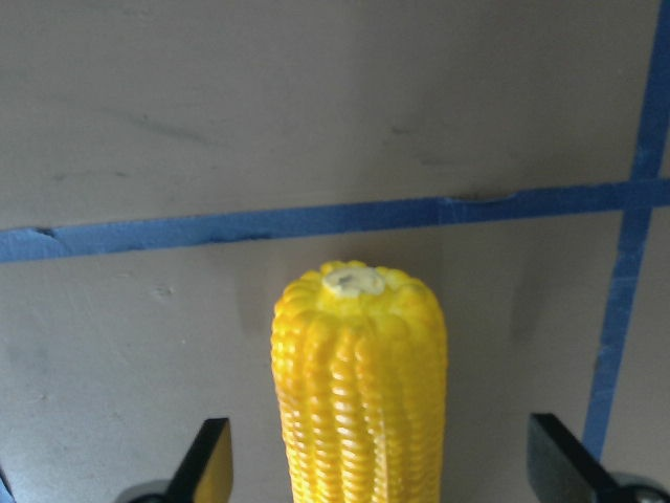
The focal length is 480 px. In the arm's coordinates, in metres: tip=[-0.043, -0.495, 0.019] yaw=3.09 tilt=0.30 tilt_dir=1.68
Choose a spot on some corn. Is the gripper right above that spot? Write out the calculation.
Corn: at (359, 332)
Where the gripper would land: (375, 427)
Error right in the picture ~ -0.008 m
Error up in the picture ~ 0.049 m
Picture right, in the arm's axes = (cos(yaw), sin(yaw)) = (cos(3.09), sin(3.09)) = (-0.999, 0.052)
Picture up, in the arm's axes = (-sin(yaw), cos(yaw)) = (-0.052, -0.999)
Move = error right * picture right + error up * picture up = -0.008 * (-0.999, 0.052) + 0.049 * (-0.052, -0.999) = (0.005, -0.049) m
Target = tip + move = (-0.043, -0.495) + (0.005, -0.049) = (-0.038, -0.544) m
Length of the move = sqrt(0.005**2 + (-0.049)**2) = 0.049 m
Lined up (within 0.02 m)? 0.049 >= 0.02, so no
